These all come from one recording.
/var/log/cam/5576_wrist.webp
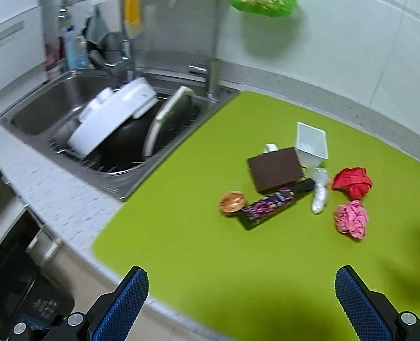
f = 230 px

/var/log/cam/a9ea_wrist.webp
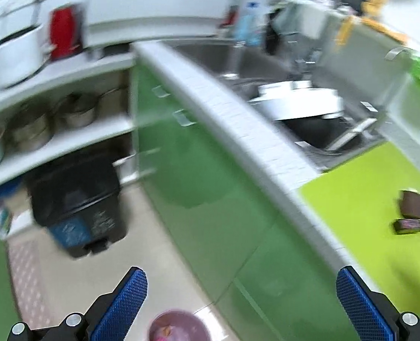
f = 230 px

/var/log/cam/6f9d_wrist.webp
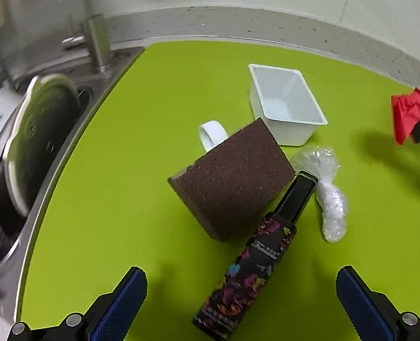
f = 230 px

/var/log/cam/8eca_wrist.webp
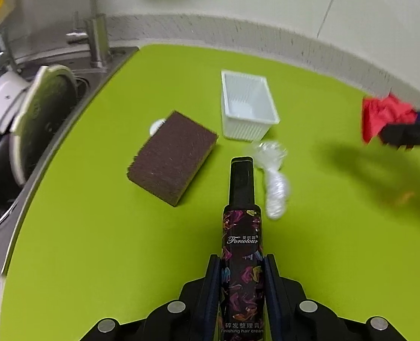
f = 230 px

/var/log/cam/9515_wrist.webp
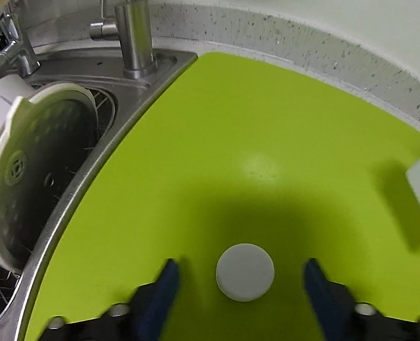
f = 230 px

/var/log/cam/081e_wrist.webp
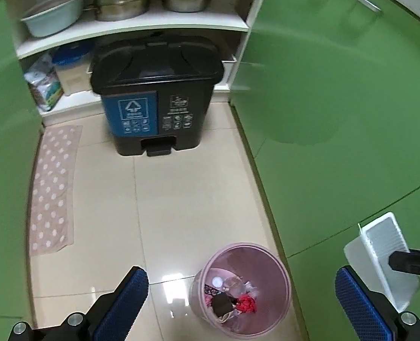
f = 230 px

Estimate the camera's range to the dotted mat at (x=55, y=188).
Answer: About 779 millimeters from the camera.
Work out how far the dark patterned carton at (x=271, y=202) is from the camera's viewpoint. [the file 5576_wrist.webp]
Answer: Maybe 277 millimeters.
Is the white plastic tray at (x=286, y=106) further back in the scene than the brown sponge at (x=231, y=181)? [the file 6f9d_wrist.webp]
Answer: Yes
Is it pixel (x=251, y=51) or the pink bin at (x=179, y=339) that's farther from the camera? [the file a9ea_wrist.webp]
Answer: Pixel (x=251, y=51) is more distant.
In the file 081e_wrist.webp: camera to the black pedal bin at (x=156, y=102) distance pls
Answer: 690 millimeters from the camera.
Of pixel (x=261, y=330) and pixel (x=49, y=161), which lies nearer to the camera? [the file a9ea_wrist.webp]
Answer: The nearer one is pixel (x=261, y=330).
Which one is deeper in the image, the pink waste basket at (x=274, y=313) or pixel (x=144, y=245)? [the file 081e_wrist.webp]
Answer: Pixel (x=144, y=245), it's more distant.
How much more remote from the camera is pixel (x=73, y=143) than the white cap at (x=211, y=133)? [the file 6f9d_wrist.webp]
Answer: Depth difference is 46 millimeters.
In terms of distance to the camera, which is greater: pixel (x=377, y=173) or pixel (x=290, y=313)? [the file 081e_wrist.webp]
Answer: Farther: pixel (x=290, y=313)
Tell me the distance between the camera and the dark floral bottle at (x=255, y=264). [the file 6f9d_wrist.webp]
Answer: I'd say 117 millimeters.
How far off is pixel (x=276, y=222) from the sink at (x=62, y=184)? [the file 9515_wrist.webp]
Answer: Close to 176 millimeters.
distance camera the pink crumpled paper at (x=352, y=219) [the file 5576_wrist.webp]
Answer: Depth: 253 millimeters.
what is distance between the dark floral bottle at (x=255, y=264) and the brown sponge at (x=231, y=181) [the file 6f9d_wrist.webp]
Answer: They're about 50 millimeters apart.
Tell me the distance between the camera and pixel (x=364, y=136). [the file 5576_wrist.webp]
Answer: It's about 451 millimeters away.
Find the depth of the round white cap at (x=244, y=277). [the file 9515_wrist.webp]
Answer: Around 110 millimeters.
